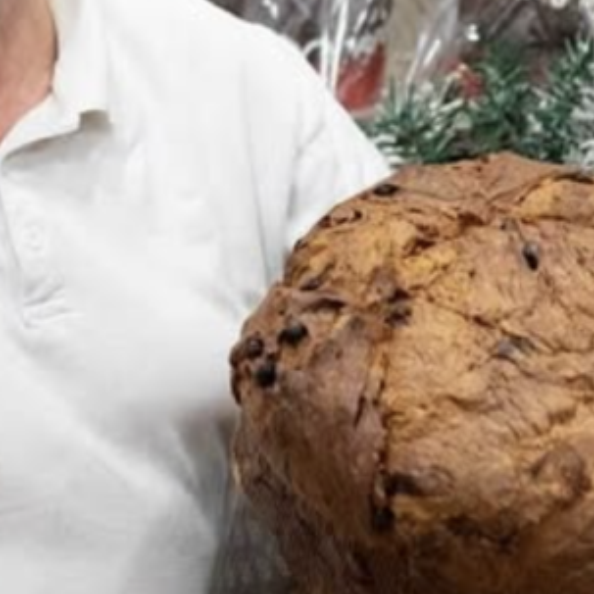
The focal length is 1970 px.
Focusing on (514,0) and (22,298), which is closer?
(22,298)

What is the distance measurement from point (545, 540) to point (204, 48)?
0.66 m

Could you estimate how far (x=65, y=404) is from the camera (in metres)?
1.38

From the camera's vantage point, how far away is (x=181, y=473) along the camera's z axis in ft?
4.70

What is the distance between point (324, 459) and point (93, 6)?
58 cm

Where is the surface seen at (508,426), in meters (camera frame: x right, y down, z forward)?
(0.11, 0.07, 1.04)

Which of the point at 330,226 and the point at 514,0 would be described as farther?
the point at 514,0

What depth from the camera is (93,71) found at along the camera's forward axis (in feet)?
4.81

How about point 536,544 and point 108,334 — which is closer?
point 536,544

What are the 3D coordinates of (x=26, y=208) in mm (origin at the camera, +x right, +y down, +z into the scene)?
(-192, -62, 1393)

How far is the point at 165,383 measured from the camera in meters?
1.41

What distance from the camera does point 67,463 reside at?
1371 millimetres

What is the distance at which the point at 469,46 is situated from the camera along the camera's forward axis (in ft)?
6.41

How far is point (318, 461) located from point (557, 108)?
0.73m

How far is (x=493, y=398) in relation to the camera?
1.05 meters

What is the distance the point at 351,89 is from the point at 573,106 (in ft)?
1.27

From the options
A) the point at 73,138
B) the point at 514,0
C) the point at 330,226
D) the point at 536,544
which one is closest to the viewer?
the point at 536,544

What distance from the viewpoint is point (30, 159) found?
1.42m

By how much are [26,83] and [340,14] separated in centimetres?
64

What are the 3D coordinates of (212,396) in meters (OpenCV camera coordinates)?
(-0.06, 0.07, 1.44)

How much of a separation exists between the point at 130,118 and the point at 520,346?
19.8 inches

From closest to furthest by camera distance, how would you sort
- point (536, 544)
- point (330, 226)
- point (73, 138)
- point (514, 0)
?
point (536, 544) → point (330, 226) → point (73, 138) → point (514, 0)

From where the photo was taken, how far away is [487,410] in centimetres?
105
